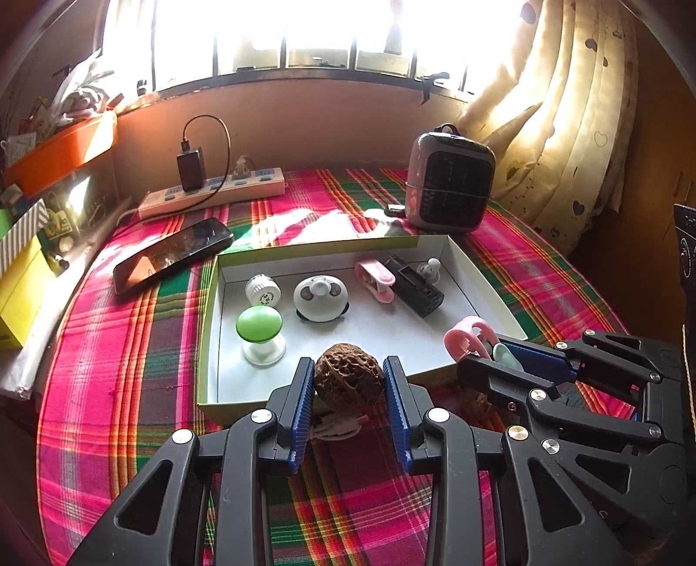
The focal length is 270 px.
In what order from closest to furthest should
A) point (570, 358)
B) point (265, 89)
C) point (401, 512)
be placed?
point (570, 358) → point (401, 512) → point (265, 89)

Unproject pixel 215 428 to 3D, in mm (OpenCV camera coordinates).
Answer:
(-90, 90, 151)

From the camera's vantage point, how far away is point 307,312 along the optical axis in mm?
218

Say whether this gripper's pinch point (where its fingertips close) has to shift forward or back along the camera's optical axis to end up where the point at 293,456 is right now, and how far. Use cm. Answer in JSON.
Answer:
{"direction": "back", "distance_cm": 6.2}

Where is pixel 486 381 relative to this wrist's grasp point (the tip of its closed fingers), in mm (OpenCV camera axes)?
(68, 7, -17)

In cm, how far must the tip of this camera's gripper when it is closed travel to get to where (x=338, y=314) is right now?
9.6

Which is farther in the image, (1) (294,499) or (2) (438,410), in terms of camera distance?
(1) (294,499)

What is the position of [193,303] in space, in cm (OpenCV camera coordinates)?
(-14.8, 0.7, 22.8)

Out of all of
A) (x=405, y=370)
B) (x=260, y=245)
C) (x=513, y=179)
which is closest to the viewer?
(x=405, y=370)

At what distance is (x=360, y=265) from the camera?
9.93 inches

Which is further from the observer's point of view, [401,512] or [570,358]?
[401,512]

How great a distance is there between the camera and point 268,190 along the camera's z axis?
1.274 feet

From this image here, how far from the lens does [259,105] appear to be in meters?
0.41

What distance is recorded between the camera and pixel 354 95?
0.44 m

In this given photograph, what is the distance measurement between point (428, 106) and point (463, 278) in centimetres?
46.4

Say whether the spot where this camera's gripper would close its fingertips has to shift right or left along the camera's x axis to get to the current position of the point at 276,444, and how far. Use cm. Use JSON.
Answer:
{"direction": "left", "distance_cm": 2.2}

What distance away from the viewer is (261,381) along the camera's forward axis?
0.18 m

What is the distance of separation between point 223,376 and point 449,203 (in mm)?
317

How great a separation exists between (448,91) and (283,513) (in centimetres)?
74.4

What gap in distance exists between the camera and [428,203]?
316mm

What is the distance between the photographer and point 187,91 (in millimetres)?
341

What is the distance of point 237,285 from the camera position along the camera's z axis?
0.802ft

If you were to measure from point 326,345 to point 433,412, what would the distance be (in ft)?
0.45

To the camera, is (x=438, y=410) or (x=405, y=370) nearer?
(x=438, y=410)

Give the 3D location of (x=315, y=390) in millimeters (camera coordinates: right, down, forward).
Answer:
(-14, 41, 112)

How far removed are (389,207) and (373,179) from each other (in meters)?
0.14

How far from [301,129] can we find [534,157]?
0.56 m
